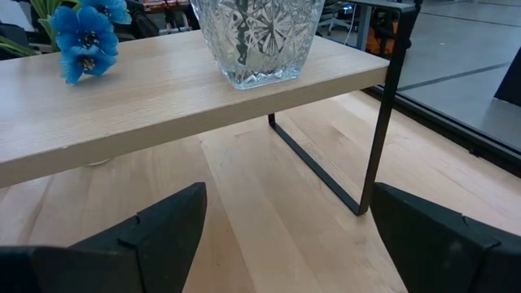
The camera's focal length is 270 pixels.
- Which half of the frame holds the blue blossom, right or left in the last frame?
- Left
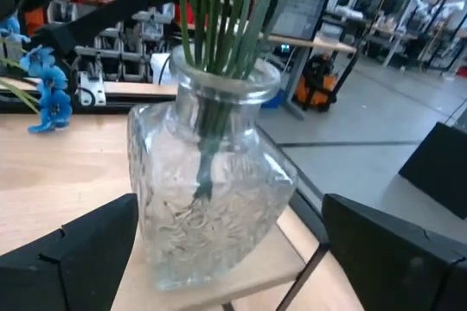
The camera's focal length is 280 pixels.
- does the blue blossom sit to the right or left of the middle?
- Left
